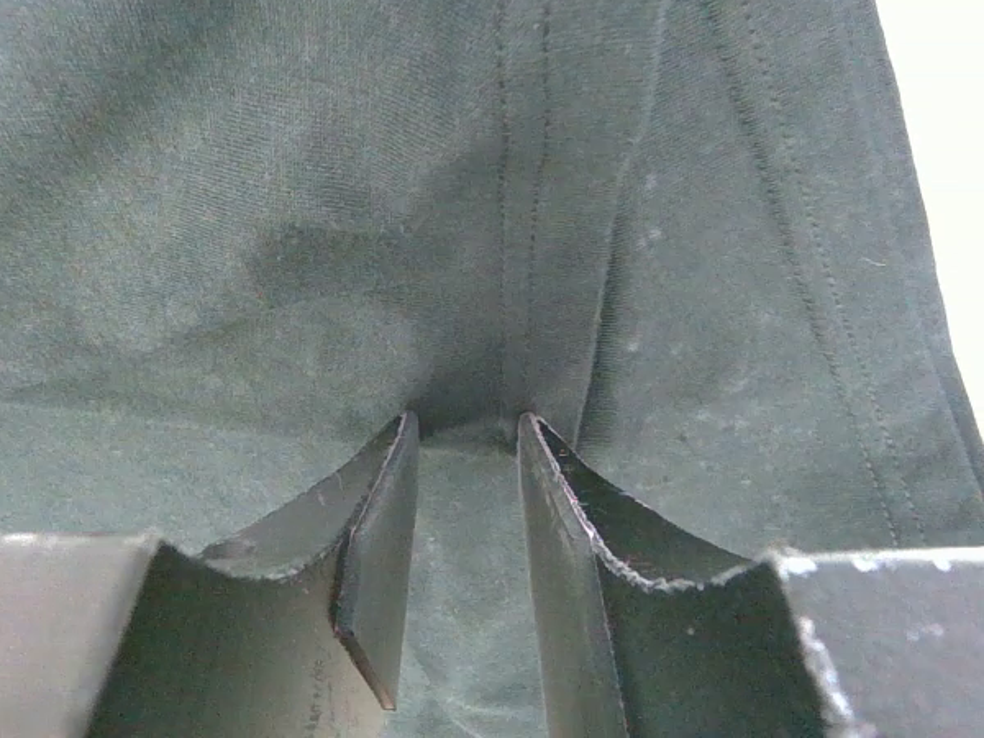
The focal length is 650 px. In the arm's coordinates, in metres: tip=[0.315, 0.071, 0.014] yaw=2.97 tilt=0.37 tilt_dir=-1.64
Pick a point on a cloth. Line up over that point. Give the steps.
Cloth: at (271, 200)
Going straight down, the gripper lands at: (467, 422)
Error right in the image: about -0.035 m
Error up in the image: about 0.056 m
Image right, in the arm's axes = (cos(yaw), sin(yaw)) = (cos(2.97), sin(2.97)) = (-0.985, 0.171)
Image up, in the arm's axes = (-sin(yaw), cos(yaw)) = (-0.171, -0.985)
Move = error right * image right + error up * image up = -0.035 * (-0.985, 0.171) + 0.056 * (-0.171, -0.985) = (0.025, -0.061) m
Goal = tip + move = (0.315, 0.071) + (0.025, -0.061) = (0.340, 0.010) m
Distance to move = sqrt(0.025^2 + (-0.061)^2) = 0.066 m
Lined up before moving (within 0.02 m)? 0.066 >= 0.02, so no
